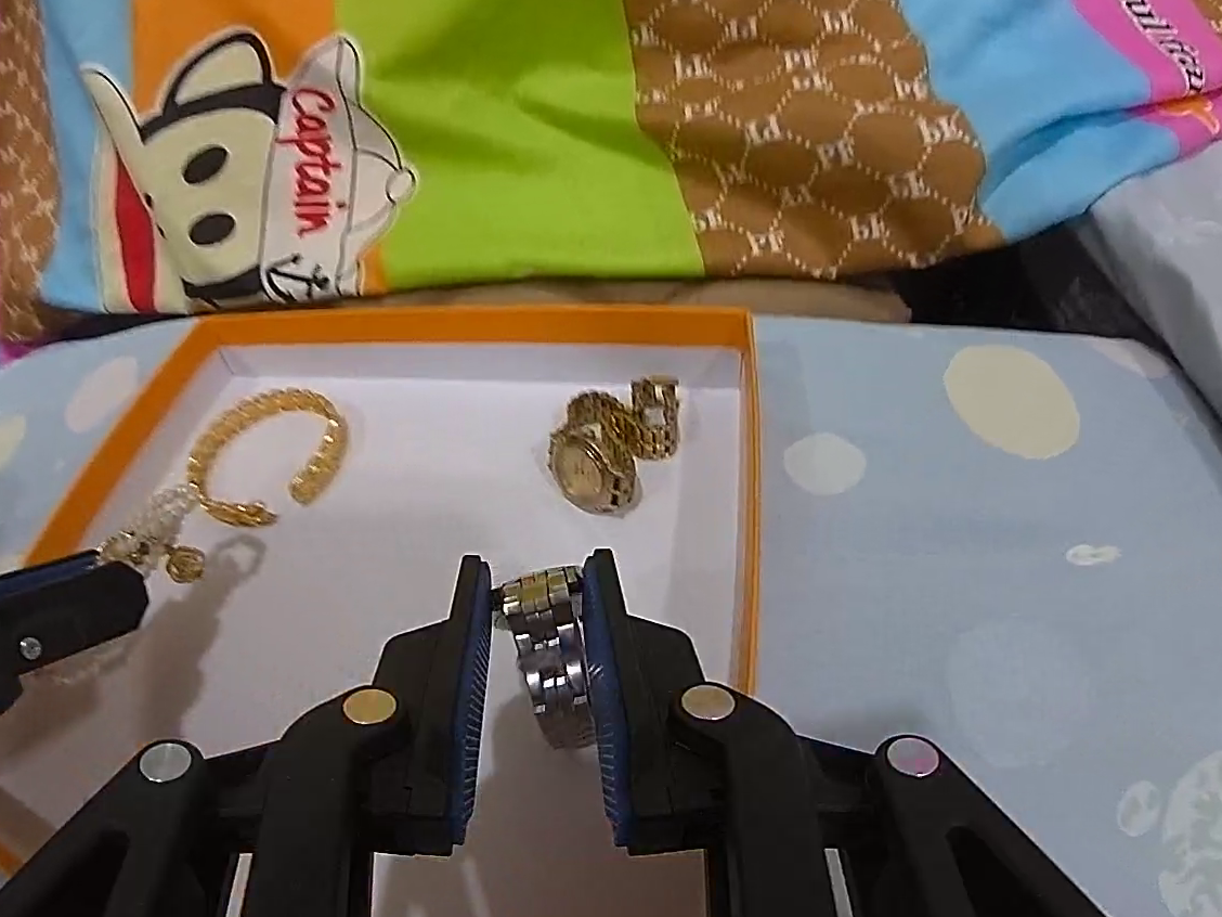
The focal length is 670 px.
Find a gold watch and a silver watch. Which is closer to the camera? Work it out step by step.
Gold watch: at (602, 439), depth ~ 18.5 cm
Silver watch: at (536, 610), depth ~ 11.9 cm
Depths: 11.9 < 18.5
Answer: silver watch
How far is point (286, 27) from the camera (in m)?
0.301
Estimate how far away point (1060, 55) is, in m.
0.220
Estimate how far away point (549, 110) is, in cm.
30.7
